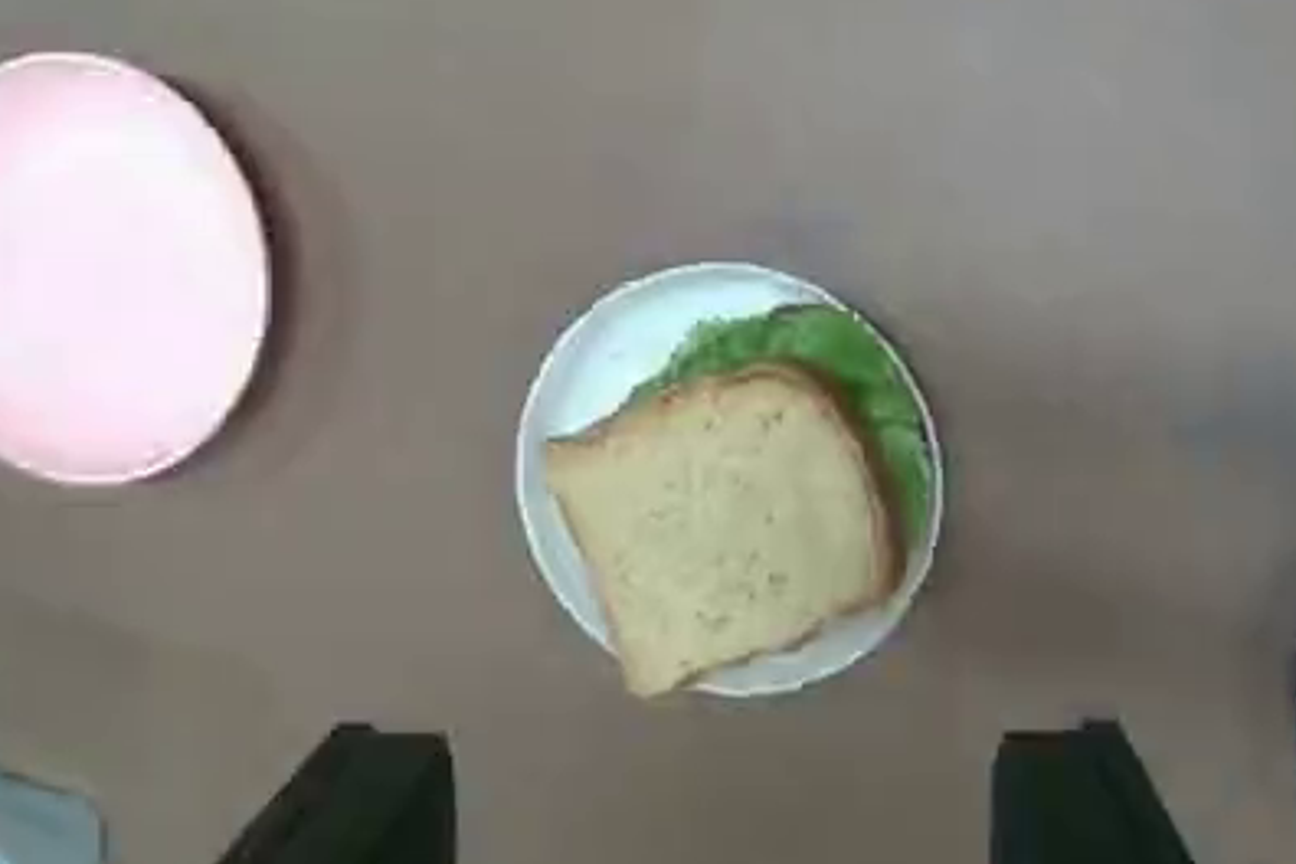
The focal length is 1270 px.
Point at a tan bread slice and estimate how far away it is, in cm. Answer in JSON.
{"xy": [724, 508], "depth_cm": 48.2}
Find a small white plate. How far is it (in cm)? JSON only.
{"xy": [623, 338], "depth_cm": 54.9}
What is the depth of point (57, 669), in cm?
63.5
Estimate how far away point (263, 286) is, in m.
0.563
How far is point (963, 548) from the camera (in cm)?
53.8
